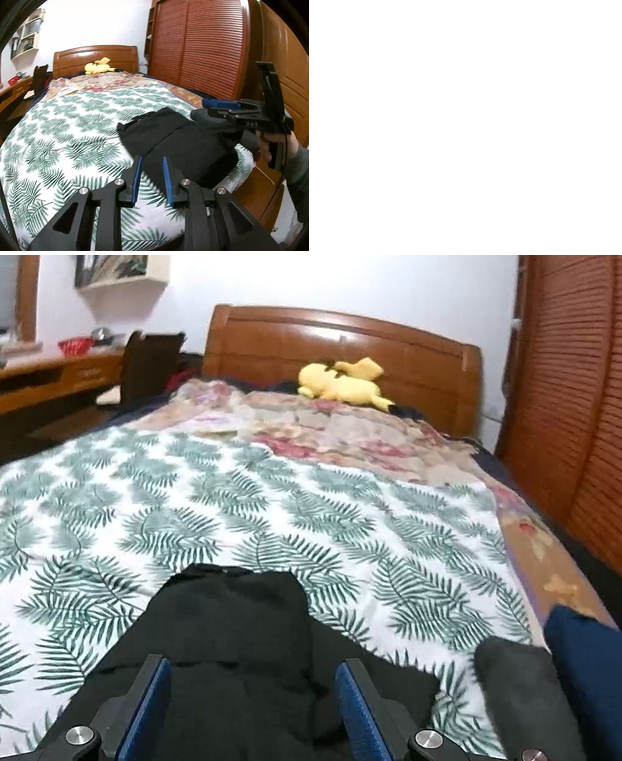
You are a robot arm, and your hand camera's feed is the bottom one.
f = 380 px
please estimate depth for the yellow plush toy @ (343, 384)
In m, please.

The yellow plush toy @ (343, 384) sits about 1.72 meters away.

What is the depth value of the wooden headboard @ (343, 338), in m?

I'd estimate 1.83 meters.

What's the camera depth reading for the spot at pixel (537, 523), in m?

0.74 meters or so.

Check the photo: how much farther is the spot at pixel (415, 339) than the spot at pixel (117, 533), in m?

Just about 1.27 meters.

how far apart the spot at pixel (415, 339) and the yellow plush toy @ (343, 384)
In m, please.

About 0.51 meters apart.

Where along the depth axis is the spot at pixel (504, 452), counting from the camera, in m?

Approximately 1.56 meters.

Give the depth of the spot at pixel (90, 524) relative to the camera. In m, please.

I'd say 0.54 meters.

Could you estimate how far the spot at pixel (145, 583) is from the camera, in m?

Depth: 0.44 meters.

